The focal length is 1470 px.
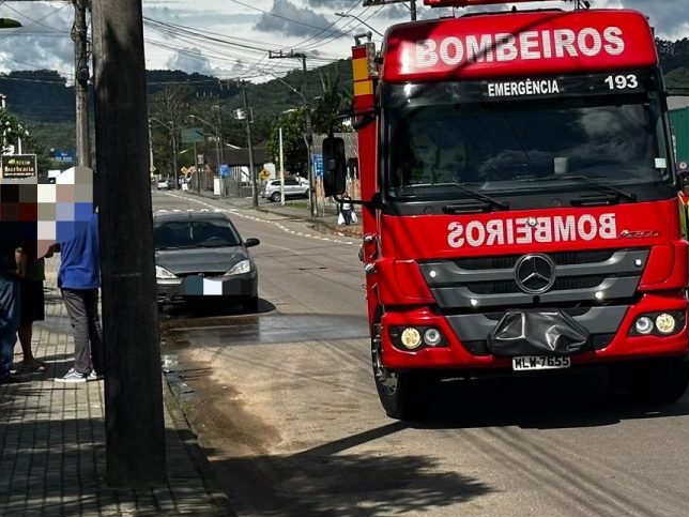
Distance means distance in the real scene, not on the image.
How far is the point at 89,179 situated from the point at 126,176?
5.66 meters

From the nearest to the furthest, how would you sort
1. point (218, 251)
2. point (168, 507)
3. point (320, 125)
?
point (168, 507)
point (218, 251)
point (320, 125)

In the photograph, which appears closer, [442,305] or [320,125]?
[442,305]

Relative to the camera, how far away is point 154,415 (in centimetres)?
851

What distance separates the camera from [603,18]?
35.5 feet

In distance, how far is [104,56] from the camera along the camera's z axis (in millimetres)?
8338

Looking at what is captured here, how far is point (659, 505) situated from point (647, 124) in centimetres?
371

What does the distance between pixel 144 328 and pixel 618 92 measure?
4.18m

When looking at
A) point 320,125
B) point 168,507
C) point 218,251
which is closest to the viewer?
point 168,507

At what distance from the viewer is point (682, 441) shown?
9.68m

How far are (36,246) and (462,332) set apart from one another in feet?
17.7

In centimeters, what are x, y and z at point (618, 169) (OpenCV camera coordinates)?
(197, -64, 1046)

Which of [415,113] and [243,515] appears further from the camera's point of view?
[415,113]

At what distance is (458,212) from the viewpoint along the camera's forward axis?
10153 millimetres

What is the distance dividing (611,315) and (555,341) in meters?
0.46

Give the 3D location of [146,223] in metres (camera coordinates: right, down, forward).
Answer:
(-1.13, -0.20, 8.40)

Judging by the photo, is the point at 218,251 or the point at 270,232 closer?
the point at 218,251

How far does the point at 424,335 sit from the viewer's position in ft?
33.5

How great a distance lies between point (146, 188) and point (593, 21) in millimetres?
4029

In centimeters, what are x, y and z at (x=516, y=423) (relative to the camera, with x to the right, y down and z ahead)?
(127, 122, 1086)

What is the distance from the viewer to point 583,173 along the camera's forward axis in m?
10.4

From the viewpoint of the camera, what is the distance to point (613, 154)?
10.5m

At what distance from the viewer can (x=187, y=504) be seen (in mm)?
7928
